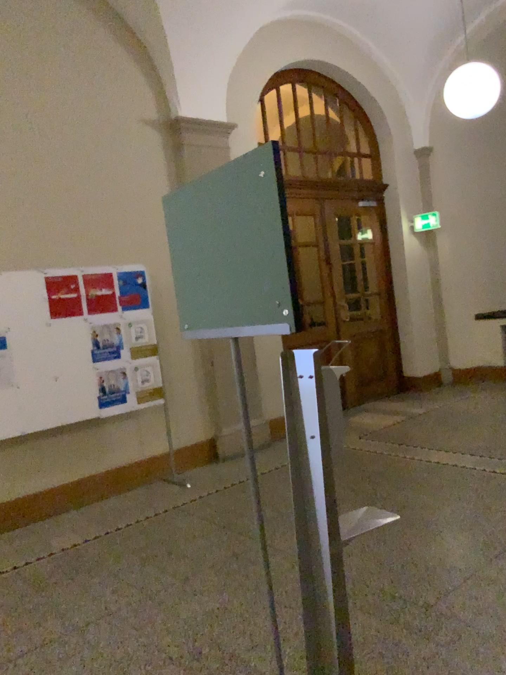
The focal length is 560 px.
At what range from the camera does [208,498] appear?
4391 millimetres

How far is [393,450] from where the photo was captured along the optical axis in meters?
4.94

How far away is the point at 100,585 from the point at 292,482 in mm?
2093

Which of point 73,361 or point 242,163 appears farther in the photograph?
point 73,361

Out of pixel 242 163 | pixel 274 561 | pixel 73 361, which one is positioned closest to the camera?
pixel 242 163

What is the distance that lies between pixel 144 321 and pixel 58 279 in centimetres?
84

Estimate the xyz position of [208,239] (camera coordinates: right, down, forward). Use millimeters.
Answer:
(-108, -224, 1403)

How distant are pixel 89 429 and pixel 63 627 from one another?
209cm

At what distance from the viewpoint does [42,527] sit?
4.18 meters

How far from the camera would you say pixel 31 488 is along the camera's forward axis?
176 inches

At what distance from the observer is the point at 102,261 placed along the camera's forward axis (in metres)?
4.89

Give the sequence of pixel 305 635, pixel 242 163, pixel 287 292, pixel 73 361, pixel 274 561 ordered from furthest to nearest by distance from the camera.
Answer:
pixel 73 361 > pixel 274 561 > pixel 305 635 > pixel 242 163 > pixel 287 292

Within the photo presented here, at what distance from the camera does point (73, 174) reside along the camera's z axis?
4895mm

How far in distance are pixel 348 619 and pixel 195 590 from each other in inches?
51.5

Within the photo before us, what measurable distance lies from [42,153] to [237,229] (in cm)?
397

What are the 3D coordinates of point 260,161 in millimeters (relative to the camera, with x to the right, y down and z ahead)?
(20, -364, 1216)

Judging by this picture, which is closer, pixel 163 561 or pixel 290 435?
pixel 290 435

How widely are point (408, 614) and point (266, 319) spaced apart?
6.42 feet

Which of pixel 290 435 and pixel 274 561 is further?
pixel 274 561

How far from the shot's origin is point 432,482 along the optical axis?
4.12 metres

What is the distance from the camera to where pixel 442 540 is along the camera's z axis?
3.21 meters

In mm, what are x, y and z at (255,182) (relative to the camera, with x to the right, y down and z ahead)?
(8, -320, 1219)

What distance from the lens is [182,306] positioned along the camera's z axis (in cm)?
156
